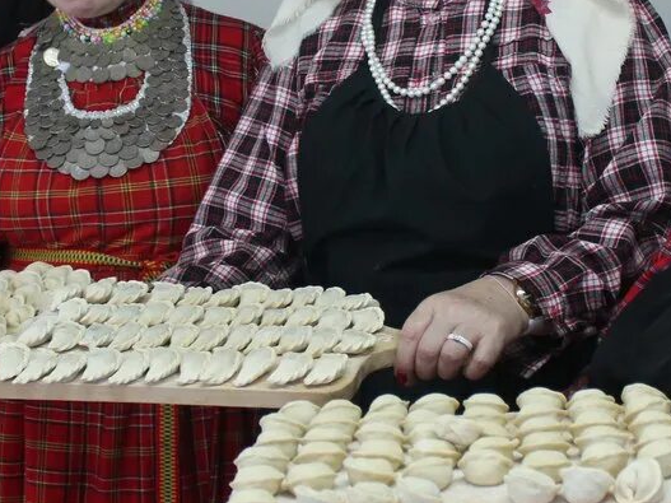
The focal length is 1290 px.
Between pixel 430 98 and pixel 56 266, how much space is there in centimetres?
64

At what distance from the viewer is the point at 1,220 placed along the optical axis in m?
2.01

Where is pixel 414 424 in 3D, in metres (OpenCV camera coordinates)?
(0.08, 0.17, 1.25)

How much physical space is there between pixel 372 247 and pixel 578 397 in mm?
469

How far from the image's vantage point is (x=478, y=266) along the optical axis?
162cm

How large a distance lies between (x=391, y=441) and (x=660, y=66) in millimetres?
695

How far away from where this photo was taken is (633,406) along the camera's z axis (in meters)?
1.20

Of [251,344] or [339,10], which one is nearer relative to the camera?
[251,344]

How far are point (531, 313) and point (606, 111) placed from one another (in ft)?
0.92

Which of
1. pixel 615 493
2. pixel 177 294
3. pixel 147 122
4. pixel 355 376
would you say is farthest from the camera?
pixel 147 122

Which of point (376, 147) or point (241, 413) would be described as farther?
point (241, 413)

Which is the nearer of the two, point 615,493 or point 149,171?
point 615,493

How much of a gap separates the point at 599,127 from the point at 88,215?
80 cm

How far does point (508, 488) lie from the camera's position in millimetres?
1057

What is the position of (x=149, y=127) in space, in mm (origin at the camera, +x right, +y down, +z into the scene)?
(-284, -189, 1980)

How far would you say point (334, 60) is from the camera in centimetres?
176

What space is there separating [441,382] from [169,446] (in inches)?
19.0

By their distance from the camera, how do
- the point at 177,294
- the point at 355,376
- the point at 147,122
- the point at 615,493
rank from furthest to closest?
the point at 147,122
the point at 177,294
the point at 355,376
the point at 615,493

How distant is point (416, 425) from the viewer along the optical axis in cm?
124

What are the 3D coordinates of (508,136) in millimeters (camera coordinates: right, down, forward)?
(214, -142, 1594)

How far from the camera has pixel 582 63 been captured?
1602 mm

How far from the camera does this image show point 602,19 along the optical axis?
1622 millimetres

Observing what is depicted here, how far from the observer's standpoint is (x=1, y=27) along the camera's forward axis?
3.09 metres
